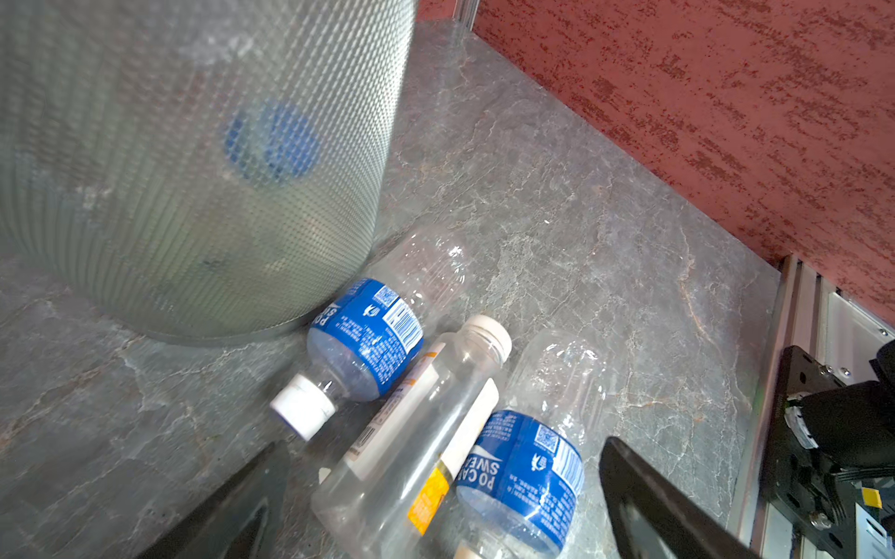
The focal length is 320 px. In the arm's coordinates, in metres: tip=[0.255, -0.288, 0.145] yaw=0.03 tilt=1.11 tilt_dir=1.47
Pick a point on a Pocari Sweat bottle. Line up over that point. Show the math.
Pocari Sweat bottle: at (368, 338)
Spot straight below the gripper: (402, 485)
Offset right in the picture ≈ -0.026 m
Offset up in the picture ≈ 0.068 m
Picture right, in the arm's axes = (cos(yaw), sin(yaw)) = (cos(0.03), sin(0.03)) = (1.000, 0.030)
Picture up, in the arm's axes = (-sin(yaw), cos(yaw)) = (-0.030, 1.000)
Move = offset right × picture right + offset up × picture up = -0.026 × (1.000, 0.030) + 0.068 × (-0.030, 1.000) = (-0.028, 0.067) m
New position = tip + move = (0.255, -0.288) + (-0.028, 0.067) = (0.227, -0.221) m
Length of the move = √((-0.028)² + 0.067²) = 0.073 m
Lined up already (within 0.02 m)? 0.073 ≥ 0.02, so no
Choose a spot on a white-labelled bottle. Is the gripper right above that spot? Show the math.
White-labelled bottle: at (421, 436)
Spot straight below the gripper: (402, 485)
Offset right in the picture ≈ 0.009 m
Offset up in the picture ≈ 0.022 m
Picture right, in the arm's axes = (cos(yaw), sin(yaw)) = (cos(0.03), sin(0.03)) = (1.000, 0.030)
Picture up, in the arm's axes = (-sin(yaw), cos(yaw)) = (-0.030, 1.000)
Move = offset right × picture right + offset up × picture up = 0.009 × (1.000, 0.030) + 0.022 × (-0.030, 1.000) = (0.008, 0.022) m
New position = tip + move = (0.255, -0.288) + (0.008, 0.022) = (0.263, -0.266) m
Length of the move = √(0.008² + 0.022²) = 0.023 m
Lined up (within 0.02 m)? 0.023 ≥ 0.02, so no
